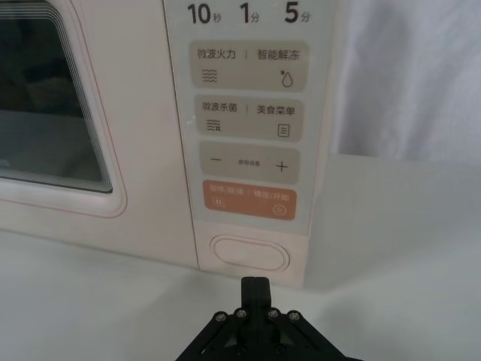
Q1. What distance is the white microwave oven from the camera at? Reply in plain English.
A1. 170mm.

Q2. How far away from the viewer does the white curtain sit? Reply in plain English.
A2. Maybe 425mm.

